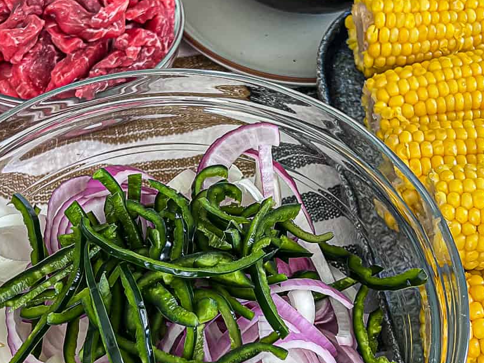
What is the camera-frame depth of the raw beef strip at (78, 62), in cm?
44.3
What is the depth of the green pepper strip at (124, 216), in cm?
32.7
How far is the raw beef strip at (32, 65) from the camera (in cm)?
44.2
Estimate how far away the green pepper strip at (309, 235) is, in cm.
34.0
